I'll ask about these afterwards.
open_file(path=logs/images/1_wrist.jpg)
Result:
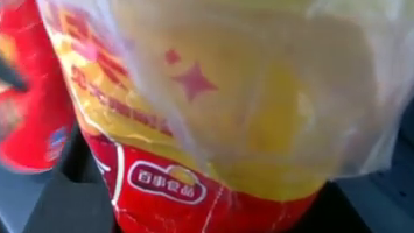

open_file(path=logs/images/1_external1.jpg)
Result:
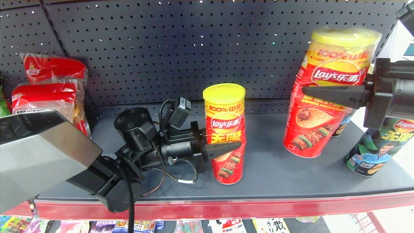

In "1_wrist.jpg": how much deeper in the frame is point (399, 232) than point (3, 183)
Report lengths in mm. about 74 millimetres
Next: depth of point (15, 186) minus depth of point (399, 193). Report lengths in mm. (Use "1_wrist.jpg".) about -81 millimetres
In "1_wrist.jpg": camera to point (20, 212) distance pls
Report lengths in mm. about 326 millimetres
